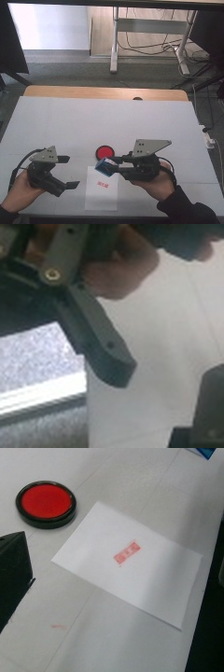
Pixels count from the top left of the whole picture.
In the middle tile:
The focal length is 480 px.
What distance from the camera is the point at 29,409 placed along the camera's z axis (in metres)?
1.471

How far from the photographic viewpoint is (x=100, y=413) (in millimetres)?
359

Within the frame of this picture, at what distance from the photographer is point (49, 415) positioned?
1.422m

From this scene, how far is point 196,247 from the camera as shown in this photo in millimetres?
259

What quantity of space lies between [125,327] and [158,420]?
0.391ft

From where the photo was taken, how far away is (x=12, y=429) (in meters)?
1.432

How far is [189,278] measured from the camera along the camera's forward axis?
1.541 feet

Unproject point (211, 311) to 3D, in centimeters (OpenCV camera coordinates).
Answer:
(8.6, -2.2, 41.9)

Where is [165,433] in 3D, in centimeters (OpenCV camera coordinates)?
(3.5, 6.6, 32.6)

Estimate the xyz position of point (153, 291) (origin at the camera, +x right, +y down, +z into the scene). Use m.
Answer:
(0.041, -0.042, 0.467)

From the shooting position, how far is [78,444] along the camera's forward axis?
1.297m

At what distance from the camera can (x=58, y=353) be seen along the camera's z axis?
5.366ft

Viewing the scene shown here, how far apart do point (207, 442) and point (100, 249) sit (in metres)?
0.181

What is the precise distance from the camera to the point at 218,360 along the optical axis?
0.368 meters
